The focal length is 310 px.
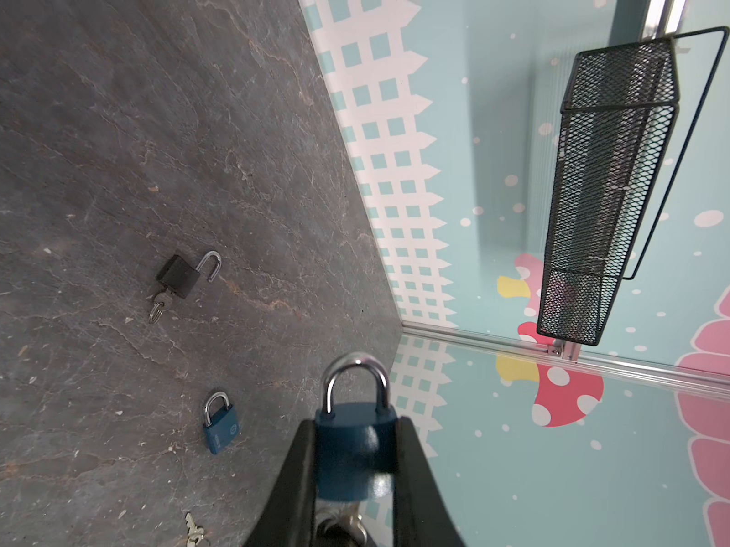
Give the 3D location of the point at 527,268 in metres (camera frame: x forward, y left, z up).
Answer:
(0.685, -0.351, 0.011)

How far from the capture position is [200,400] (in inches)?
13.15

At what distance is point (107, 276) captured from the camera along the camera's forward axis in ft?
0.799

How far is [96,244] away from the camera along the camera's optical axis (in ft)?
0.768

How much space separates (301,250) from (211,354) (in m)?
0.192

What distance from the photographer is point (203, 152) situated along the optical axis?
0.310m

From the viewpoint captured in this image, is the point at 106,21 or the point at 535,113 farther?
the point at 535,113

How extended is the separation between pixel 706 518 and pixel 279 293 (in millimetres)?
834

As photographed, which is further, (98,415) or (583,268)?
(583,268)

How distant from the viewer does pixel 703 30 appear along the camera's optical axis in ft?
1.061

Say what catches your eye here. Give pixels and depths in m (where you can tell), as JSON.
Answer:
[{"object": "black padlock", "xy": [179, 277], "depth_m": 0.288}, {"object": "blue padlock", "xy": [354, 450], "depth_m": 0.082}, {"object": "loose key", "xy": [193, 530]}]

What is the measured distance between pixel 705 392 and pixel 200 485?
0.982 metres

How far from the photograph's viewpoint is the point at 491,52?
43.2 centimetres

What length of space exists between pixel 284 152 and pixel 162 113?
0.170 meters

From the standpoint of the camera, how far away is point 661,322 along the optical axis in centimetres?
66.0

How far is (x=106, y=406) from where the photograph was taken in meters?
0.251

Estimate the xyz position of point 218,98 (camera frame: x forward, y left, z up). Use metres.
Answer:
(0.319, 0.160, 0.178)

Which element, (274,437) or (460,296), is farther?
(460,296)
